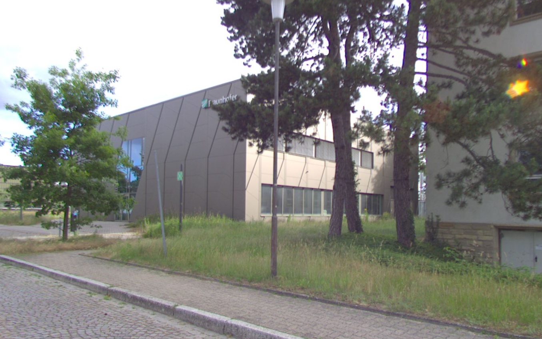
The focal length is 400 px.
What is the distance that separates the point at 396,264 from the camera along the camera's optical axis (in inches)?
358

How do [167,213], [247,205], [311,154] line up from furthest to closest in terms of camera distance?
[311,154], [167,213], [247,205]

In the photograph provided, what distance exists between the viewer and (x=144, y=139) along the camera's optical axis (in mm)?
35049

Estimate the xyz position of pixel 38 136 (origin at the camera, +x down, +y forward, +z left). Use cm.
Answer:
(-113, 1424, 825)

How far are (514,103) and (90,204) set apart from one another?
566 inches

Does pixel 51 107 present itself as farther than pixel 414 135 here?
Yes

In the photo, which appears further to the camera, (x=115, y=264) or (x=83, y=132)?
(x=83, y=132)

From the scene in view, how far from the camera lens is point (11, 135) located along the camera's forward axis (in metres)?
14.1

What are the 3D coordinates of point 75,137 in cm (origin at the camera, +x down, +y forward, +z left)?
(-119, 1549, 755)

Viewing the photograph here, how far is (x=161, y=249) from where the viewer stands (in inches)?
408

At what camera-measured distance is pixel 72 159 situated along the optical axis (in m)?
15.4

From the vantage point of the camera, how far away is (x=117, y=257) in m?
10.8

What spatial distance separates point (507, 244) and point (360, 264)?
10.5 metres

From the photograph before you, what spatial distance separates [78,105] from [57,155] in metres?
2.18

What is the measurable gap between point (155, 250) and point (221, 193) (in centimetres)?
1731

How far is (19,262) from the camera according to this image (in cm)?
1070

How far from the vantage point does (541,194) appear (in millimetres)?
9606

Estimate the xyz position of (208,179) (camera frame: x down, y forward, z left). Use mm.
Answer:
(690, 28733, 4477)

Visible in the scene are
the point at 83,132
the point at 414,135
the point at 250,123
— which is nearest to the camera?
the point at 414,135

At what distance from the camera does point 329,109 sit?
10577 mm

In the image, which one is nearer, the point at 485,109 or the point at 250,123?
the point at 485,109

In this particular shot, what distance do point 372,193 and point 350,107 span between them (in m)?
28.8

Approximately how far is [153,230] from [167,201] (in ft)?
38.6
